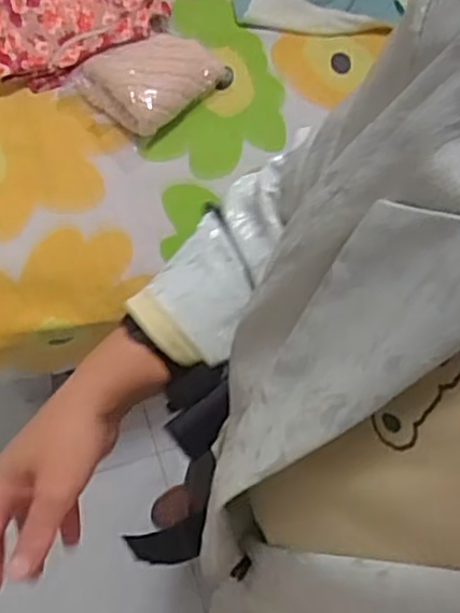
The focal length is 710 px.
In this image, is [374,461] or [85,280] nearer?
[374,461]

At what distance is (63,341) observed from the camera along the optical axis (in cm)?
107.3

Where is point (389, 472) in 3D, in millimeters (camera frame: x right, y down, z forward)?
(61, 64, 288)

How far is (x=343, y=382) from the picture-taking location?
0.29m

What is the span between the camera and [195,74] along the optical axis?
1061 millimetres

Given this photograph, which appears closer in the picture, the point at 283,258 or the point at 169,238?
the point at 283,258

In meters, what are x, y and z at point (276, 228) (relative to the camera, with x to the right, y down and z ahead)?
(0.028, -0.049, 0.444)

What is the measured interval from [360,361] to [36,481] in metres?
0.24

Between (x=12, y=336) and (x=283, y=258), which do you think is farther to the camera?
(x=12, y=336)

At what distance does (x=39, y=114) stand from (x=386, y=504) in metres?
0.97

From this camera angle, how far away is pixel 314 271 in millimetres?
312

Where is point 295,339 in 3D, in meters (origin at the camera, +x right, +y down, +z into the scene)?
(0.029, 0.014, 0.326)

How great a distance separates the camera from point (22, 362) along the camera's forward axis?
3.610 feet

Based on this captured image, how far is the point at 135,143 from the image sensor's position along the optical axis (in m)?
1.05

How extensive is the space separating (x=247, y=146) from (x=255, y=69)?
0.451 feet

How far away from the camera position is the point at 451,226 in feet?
0.82

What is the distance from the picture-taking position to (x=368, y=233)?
0.29 m

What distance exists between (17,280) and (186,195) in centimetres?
27.9

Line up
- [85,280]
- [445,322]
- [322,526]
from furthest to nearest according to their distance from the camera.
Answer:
1. [85,280]
2. [322,526]
3. [445,322]

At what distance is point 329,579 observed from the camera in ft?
1.05

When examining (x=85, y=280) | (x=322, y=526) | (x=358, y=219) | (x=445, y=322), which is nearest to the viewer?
(x=445, y=322)

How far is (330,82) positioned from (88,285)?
51.4 cm

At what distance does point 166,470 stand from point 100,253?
1.983ft
